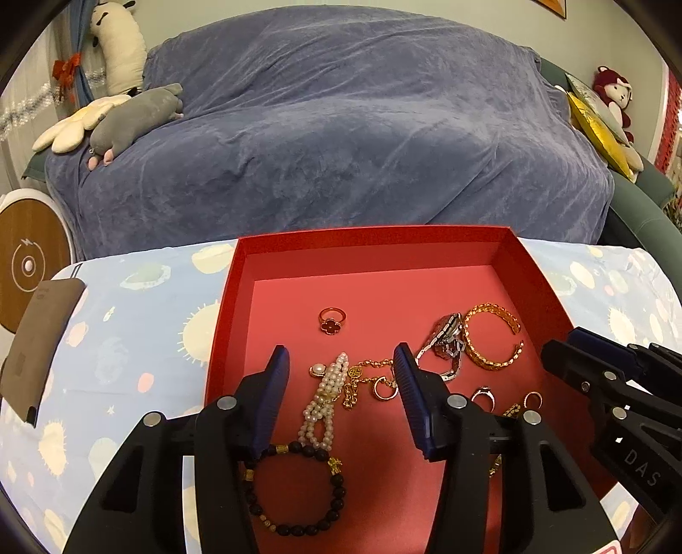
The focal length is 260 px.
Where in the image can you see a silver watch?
(446,341)

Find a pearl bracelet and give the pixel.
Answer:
(326, 399)

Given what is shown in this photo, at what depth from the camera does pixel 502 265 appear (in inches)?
8.78

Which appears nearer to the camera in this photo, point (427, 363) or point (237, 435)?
point (237, 435)

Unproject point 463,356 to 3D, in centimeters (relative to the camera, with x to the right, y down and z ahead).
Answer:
(9.2, 5.3, 18.1)

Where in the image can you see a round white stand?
(30,260)

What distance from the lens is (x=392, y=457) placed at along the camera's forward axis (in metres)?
0.14

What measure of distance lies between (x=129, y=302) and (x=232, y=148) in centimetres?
51.5

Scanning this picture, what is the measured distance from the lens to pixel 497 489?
0.367ft

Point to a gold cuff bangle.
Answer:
(495, 337)

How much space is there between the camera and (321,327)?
7.80 inches

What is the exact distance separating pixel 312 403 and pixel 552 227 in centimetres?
95.0

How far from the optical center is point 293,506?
11.4cm

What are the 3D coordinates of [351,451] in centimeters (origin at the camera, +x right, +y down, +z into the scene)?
(0.5, 10.1, 13.9)

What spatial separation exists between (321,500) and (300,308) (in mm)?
143

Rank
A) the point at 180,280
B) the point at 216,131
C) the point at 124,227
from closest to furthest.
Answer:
1. the point at 180,280
2. the point at 216,131
3. the point at 124,227

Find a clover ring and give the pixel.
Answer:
(333,321)

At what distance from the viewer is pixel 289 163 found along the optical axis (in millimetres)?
592

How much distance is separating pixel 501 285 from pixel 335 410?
0.625 feet

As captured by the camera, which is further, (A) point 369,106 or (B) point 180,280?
(A) point 369,106

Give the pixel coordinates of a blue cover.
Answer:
(341,128)

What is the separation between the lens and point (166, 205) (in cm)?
61.5

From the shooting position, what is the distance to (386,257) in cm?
22.2
